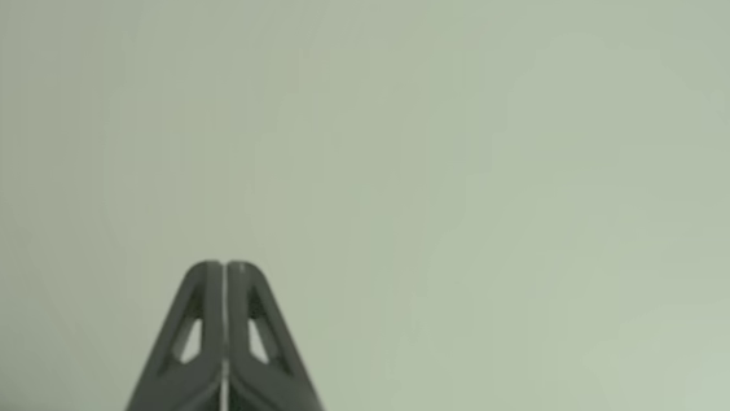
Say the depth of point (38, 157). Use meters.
about 0.580 m
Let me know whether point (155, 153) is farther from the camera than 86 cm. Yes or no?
no
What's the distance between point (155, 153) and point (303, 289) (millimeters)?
about 225 mm
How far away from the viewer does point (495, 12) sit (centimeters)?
about 55.9 cm
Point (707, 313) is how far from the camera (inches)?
about 29.7 in
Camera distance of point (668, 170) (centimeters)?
about 65.3 cm
